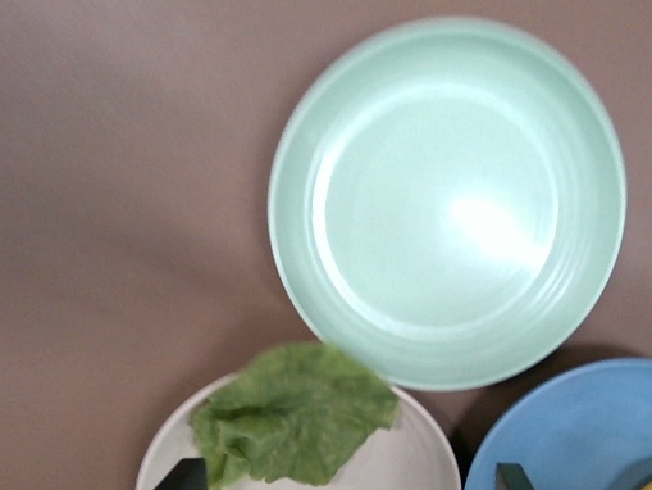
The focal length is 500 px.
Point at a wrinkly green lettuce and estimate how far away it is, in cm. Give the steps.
Position in the image: (295, 414)
Opposite edges: (195, 439), (394, 393)
Size in pixels = sqrt((394 - 195)^2 + (439 - 393)^2) = 204 px
Actual size: about 12.0 cm
Distance from the camera = focal length * actual size / size in pixels = 500 * 12.0 / 204 = 29.4 cm
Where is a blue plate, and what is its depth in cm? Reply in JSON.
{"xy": [614, 425], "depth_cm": 33.3}
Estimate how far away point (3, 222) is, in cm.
27.3
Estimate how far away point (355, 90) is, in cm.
25.9
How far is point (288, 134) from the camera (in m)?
0.251
